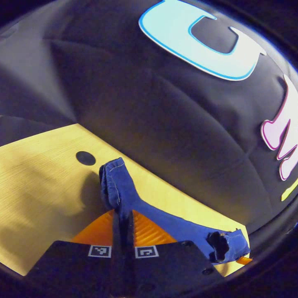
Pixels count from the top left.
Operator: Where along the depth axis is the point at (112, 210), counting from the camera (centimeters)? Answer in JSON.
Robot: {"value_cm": 12.7}
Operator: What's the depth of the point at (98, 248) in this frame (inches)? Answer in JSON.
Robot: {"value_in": 2.2}
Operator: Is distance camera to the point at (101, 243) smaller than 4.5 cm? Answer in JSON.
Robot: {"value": false}
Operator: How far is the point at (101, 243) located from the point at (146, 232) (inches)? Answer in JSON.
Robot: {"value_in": 1.5}
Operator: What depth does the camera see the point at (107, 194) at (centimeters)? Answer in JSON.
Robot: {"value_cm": 14.9}
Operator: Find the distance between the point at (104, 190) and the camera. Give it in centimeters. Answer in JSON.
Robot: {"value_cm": 15.5}
